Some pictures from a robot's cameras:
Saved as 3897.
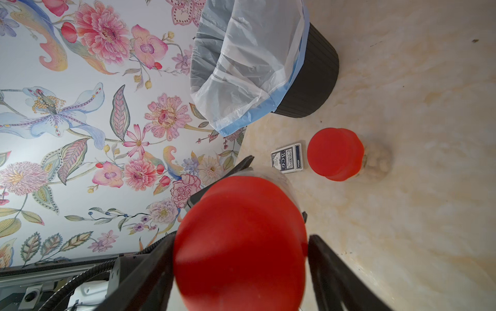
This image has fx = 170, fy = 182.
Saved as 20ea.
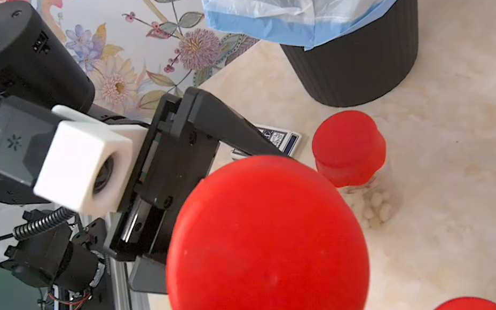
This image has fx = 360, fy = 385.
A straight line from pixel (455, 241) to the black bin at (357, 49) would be 9 inches long.
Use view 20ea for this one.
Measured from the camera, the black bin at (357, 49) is 18 inches away.
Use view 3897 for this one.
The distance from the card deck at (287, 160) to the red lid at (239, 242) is 16 inches.
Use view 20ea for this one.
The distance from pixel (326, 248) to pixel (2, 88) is 8 inches.
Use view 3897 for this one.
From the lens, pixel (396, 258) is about 10 inches away.
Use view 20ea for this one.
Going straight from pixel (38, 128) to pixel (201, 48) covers 27 inches.
